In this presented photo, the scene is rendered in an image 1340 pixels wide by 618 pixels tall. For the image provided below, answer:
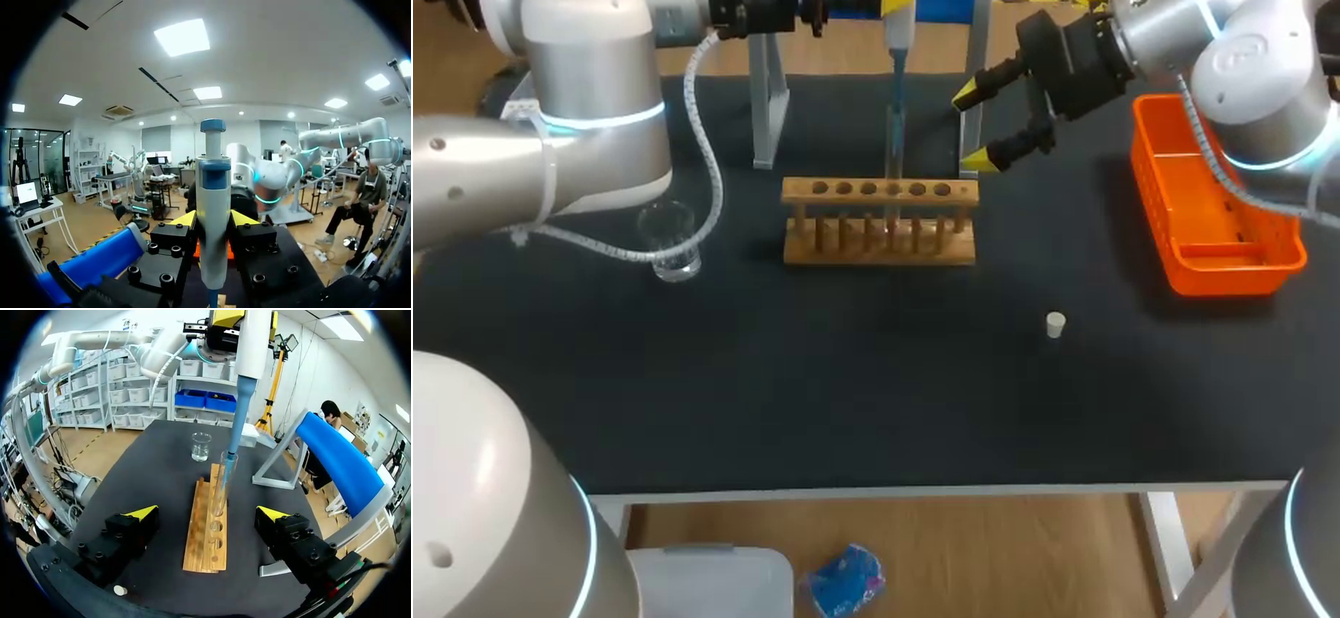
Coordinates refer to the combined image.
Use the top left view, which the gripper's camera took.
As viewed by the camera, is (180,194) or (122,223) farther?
(180,194)

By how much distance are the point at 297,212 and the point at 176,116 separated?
4.438m

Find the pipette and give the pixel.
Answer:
[213,212]

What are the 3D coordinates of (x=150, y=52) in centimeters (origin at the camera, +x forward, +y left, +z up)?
(129.6, 85.4, 151.0)

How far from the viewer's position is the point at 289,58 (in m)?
1.411

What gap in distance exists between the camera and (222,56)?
1.609 meters

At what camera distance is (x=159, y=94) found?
2.736 m

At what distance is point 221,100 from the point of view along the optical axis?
11.481 ft

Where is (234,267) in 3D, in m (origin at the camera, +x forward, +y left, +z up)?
(0.385, -0.084, -0.396)

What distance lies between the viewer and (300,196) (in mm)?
3077

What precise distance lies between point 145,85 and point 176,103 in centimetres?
130.2

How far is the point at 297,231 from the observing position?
5.112 feet

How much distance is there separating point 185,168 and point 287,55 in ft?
12.433

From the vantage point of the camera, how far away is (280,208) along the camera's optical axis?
91.30 inches

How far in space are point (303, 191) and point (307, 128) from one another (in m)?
3.909

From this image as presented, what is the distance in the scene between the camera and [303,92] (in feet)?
8.031

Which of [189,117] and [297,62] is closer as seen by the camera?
[297,62]

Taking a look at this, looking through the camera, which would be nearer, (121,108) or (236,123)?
(121,108)
